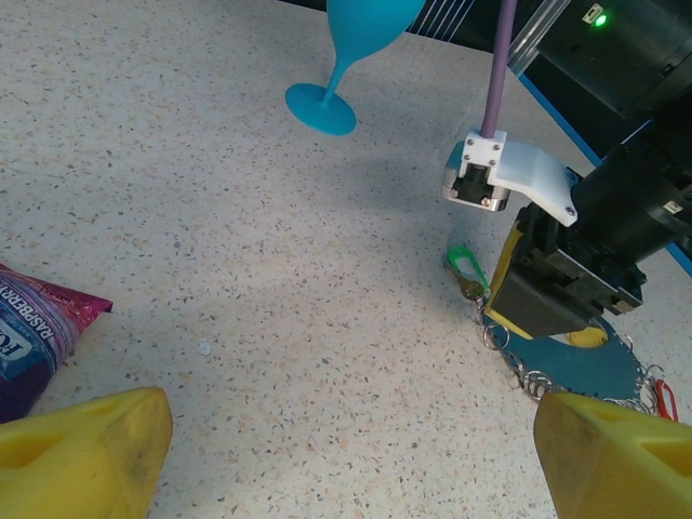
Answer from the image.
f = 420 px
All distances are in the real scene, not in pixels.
Between the point at (x=656, y=431) and the point at (x=214, y=74), the distance is 0.406 m.
Of the two, the point at (x=577, y=223) and the point at (x=214, y=74), the one nearest the camera is the point at (x=577, y=223).
The picture puts the point at (x=263, y=25) at a depth of 0.467 m.
From the point at (x=52, y=36) to the point at (x=582, y=388) it is 0.507 m.
Of the point at (x=656, y=431) and the point at (x=582, y=388), the one with the larger depth is the point at (x=582, y=388).
Judging by eye, the point at (x=87, y=458) is 0.067 m from the camera.
